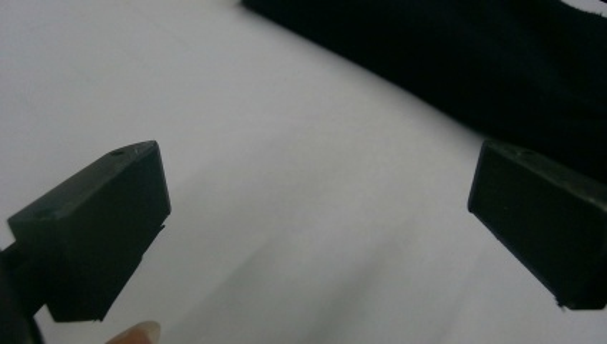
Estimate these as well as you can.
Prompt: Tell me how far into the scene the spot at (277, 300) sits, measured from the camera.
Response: 4.8 in

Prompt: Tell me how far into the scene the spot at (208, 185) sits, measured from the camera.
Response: 5.8 in

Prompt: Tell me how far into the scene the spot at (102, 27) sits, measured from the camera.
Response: 8.1 in

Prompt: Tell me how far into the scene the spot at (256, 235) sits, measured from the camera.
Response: 5.3 in

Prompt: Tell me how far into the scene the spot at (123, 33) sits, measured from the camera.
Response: 8.0 in

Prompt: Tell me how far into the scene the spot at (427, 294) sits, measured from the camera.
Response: 5.2 in

